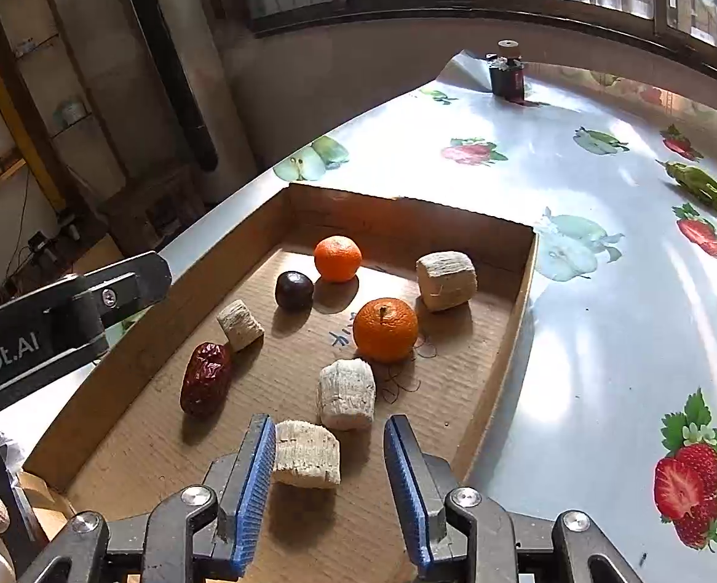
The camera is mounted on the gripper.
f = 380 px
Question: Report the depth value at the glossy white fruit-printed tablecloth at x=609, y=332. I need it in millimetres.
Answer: 198 mm

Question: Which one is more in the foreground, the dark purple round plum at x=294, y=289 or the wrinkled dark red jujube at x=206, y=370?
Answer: the wrinkled dark red jujube

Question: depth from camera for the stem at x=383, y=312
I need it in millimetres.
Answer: 192 mm

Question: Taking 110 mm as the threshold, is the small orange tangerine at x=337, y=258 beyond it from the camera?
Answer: yes

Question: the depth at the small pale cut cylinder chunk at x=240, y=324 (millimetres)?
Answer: 212 mm

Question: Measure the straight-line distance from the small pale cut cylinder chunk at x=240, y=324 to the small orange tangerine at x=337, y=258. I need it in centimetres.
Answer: 7.4 cm

